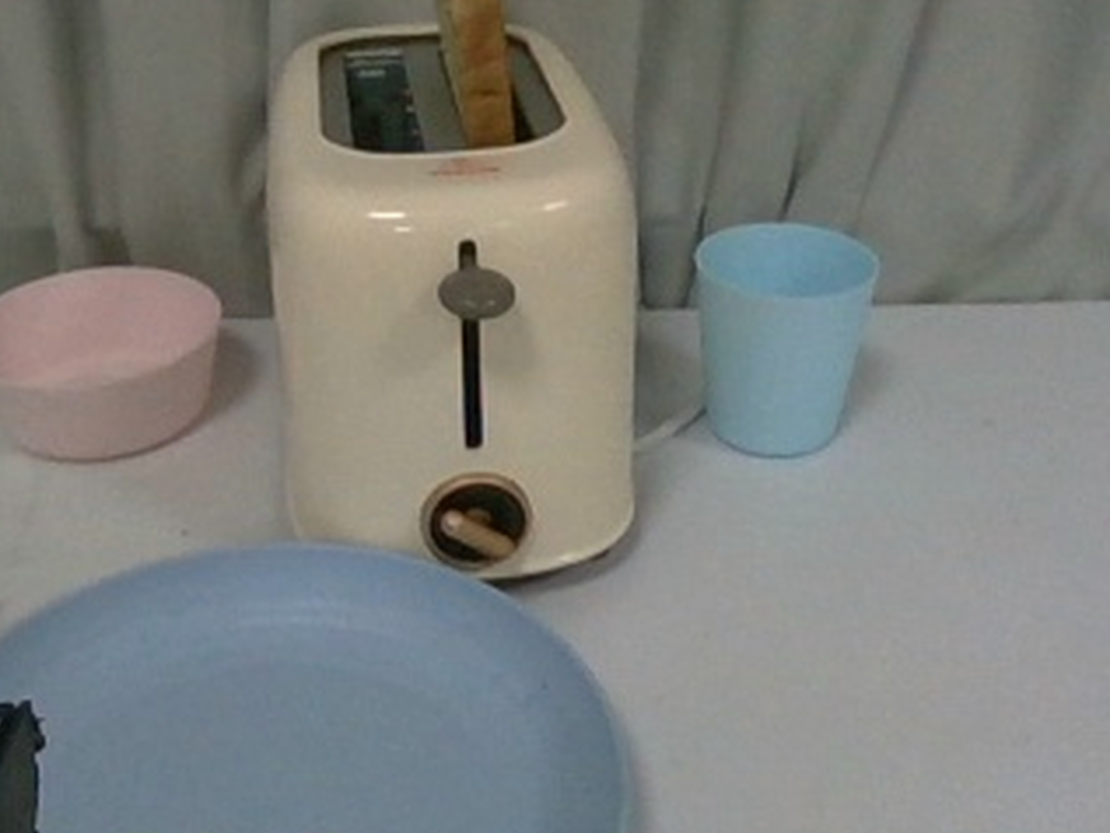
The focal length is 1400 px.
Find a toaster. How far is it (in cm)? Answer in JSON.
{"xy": [456, 285], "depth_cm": 44.8}
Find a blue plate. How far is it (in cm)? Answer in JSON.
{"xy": [341, 785], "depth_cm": 44.1}
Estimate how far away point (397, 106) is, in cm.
54.7
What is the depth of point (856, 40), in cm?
62.6
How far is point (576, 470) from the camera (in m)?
0.503
